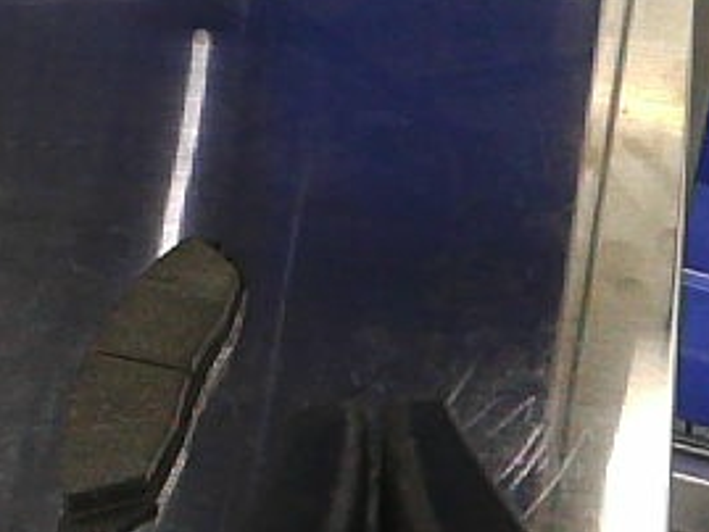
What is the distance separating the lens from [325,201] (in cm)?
46.3

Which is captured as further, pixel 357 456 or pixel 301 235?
pixel 301 235

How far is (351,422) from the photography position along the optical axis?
0.414 feet

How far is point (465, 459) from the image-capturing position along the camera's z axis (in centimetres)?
10.5

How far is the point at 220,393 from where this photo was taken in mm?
400

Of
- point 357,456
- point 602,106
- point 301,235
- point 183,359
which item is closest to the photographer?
point 357,456

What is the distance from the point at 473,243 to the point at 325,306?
58mm

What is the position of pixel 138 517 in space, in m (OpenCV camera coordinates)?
(-0.060, 0.070, 0.371)

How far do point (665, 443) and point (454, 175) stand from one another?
0.132m

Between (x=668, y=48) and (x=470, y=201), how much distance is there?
4.96 inches

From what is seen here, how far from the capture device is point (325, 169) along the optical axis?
47.5cm

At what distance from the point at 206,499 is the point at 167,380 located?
38 millimetres

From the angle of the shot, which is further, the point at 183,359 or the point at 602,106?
the point at 602,106

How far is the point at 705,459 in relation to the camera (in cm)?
106.6

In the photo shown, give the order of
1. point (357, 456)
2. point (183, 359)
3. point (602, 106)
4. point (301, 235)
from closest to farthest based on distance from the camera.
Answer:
point (357, 456) < point (183, 359) < point (301, 235) < point (602, 106)

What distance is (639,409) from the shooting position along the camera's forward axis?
1.307 ft

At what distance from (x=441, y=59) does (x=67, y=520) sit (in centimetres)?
24.6

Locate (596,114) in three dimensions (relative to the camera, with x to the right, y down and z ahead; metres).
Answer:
(0.093, -0.058, 0.497)

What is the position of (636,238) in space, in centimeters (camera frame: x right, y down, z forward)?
(9.7, -1.0, 44.9)

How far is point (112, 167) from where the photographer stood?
475mm

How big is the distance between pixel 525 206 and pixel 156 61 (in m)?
0.165

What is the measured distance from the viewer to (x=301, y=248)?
1.464 feet

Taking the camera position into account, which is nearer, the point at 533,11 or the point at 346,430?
the point at 346,430
